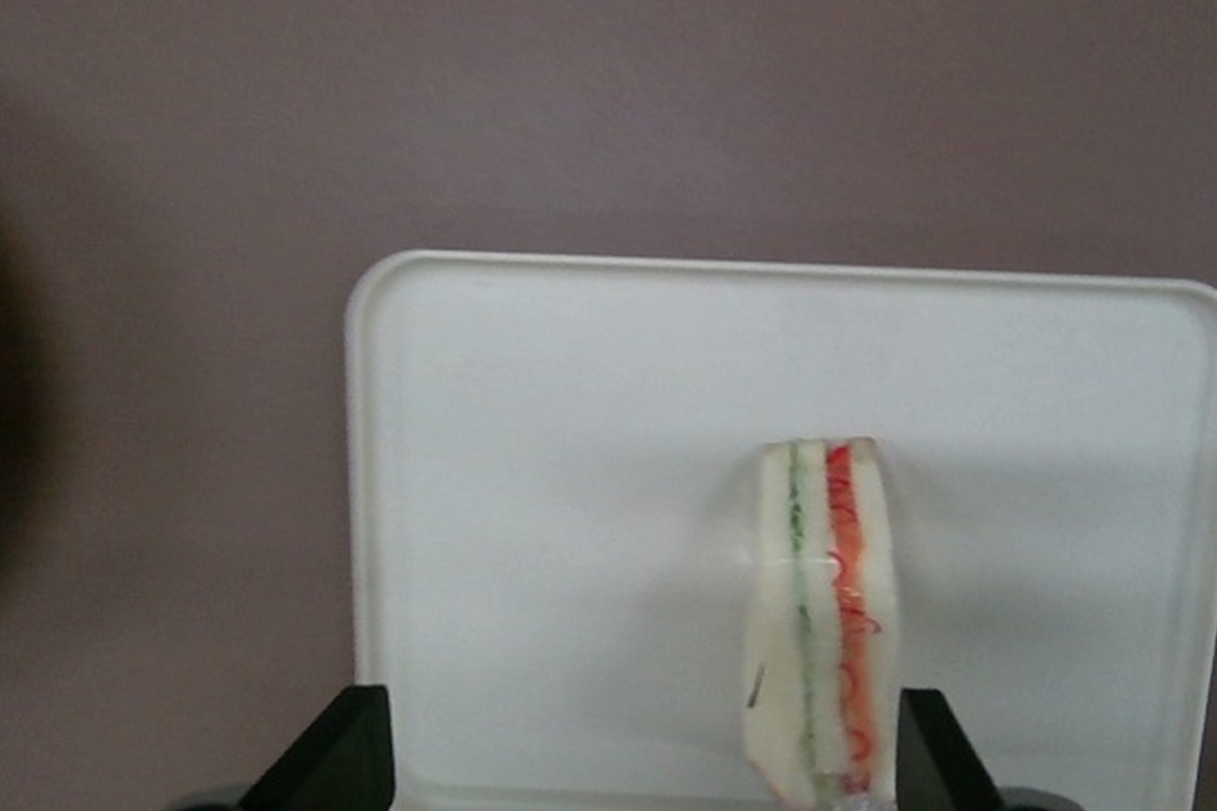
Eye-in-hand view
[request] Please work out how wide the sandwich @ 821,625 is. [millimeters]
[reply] 61 mm
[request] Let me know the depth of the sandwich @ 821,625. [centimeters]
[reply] 32.5 cm
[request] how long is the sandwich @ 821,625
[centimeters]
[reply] 14.6 cm
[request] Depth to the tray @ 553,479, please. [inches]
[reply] 14.9 in
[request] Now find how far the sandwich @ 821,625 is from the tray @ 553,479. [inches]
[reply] 5.3 in
